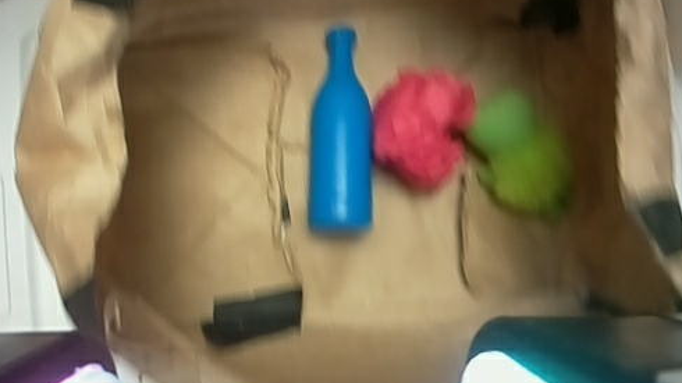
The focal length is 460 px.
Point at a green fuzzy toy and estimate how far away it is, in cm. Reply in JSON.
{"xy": [524, 156], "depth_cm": 23.0}
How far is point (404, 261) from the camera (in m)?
0.26
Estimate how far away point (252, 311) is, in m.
0.25
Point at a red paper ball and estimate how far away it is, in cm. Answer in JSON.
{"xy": [422, 126], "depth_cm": 21.9}
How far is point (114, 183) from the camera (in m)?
0.15
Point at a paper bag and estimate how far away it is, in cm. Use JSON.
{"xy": [66, 123], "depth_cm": 15.5}
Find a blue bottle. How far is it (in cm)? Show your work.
Location: (341, 139)
Opposite edges: (340, 25), (340, 236)
Span in pixels = 236 - 25 = 211 px
True span ≈ 11.5 cm
Depth = focal length * true span / span in pixels = 460 * 11.5 / 211 = 25.1 cm
